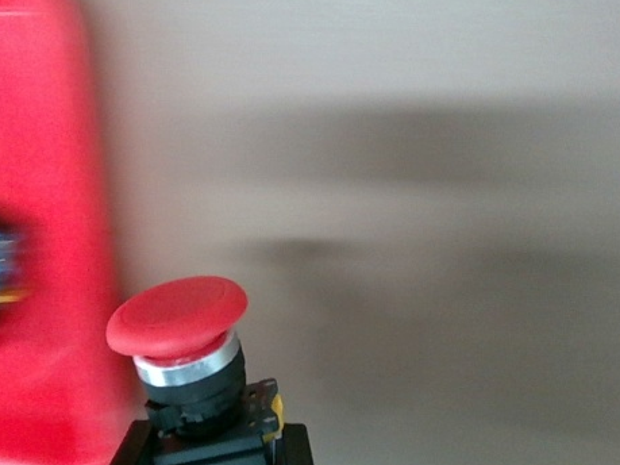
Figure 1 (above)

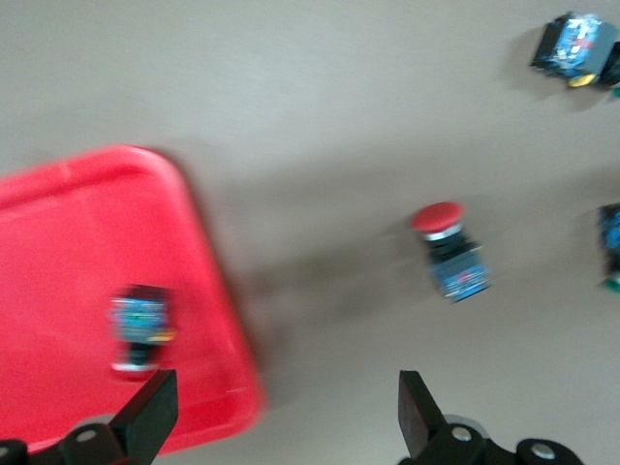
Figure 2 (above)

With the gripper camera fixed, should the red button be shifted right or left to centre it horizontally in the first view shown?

Right.

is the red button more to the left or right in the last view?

Right.

